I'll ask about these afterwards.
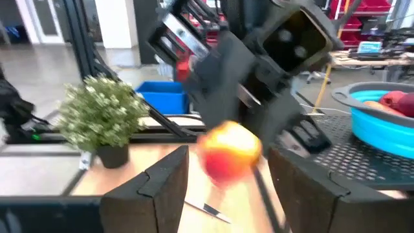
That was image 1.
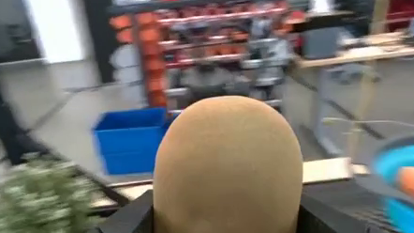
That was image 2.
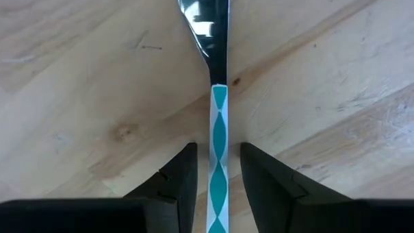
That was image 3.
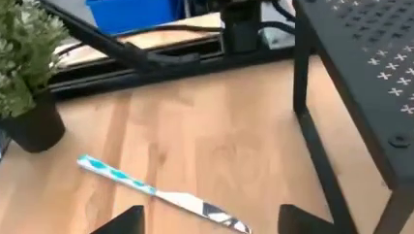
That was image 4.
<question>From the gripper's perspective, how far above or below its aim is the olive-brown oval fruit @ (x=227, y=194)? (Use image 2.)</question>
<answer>1.6 centimeters up</answer>
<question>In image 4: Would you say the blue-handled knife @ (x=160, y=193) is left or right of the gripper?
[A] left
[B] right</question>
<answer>[A]</answer>
